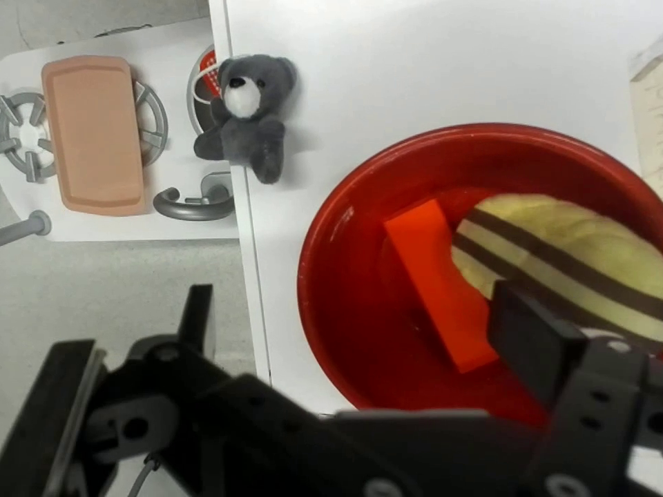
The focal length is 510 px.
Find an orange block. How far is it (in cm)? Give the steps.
Pixel: (443, 287)
Edges: (409, 210), (483, 365)
Size in the image = sqrt((483 - 409)**2 + (365 - 210)**2) = 172 px
True size ~ 8.9 cm
Depth = focal length * true size / size in the image = 510 * 8.9 / 172 = 26.4 cm
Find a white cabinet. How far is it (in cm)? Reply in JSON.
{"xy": [443, 62], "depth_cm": 24.9}
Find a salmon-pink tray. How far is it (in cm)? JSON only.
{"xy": [98, 138], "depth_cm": 72.2}
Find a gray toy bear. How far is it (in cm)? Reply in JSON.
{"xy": [246, 138], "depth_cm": 25.7}
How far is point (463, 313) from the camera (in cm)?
25.8
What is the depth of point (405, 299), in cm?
28.1
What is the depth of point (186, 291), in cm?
129.0
